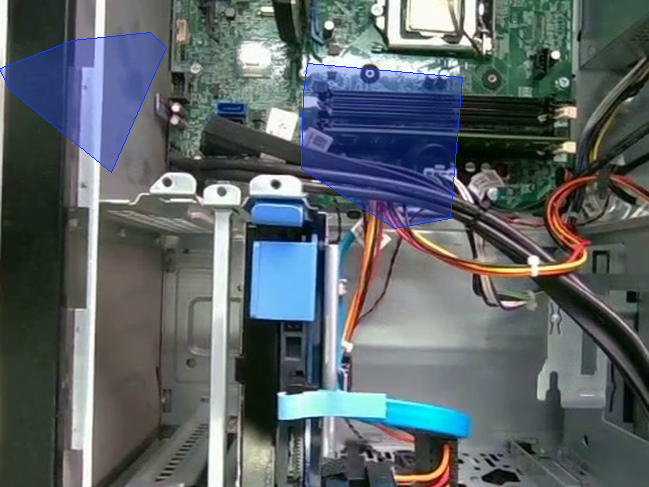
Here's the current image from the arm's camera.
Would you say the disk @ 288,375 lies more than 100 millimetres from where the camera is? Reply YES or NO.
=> YES
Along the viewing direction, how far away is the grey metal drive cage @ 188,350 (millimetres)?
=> 322 millimetres or so.
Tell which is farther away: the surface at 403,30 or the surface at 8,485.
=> My answer is the surface at 403,30.
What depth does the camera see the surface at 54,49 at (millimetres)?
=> Approximately 160 millimetres.
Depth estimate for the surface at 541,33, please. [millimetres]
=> The camera is 326 millimetres from the surface at 541,33.
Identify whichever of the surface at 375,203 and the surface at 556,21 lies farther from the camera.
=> It would be the surface at 556,21.
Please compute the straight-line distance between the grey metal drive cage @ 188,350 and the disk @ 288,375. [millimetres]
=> Straight line: 165 millimetres.
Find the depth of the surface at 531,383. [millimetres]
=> 326 millimetres from the camera.
